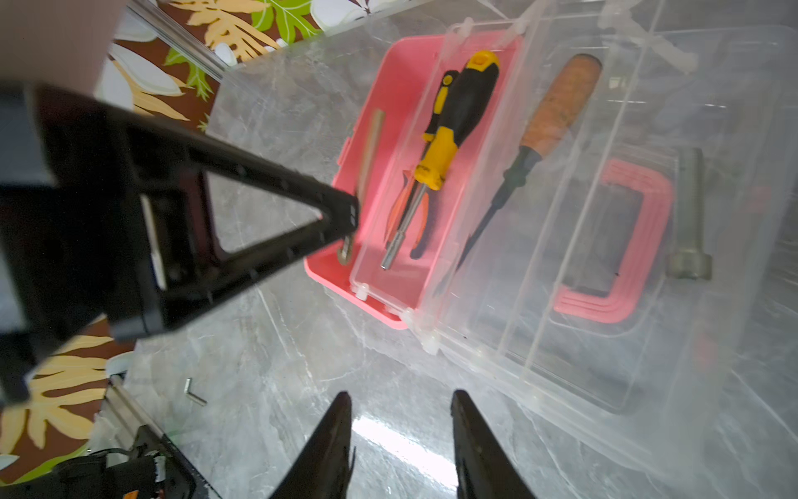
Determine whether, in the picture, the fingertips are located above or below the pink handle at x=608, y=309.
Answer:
Below
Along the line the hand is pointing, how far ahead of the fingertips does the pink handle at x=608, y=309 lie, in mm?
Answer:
About 119 mm
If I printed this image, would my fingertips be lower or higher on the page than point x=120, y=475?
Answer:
Higher
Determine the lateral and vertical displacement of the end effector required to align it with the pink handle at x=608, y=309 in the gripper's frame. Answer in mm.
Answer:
Right 172 mm; down 56 mm
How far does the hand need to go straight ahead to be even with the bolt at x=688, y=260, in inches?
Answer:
About 1.9 in
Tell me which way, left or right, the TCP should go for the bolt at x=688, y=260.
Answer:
Right
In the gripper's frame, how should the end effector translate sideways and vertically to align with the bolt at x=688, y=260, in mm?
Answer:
Right 132 mm; up 26 mm
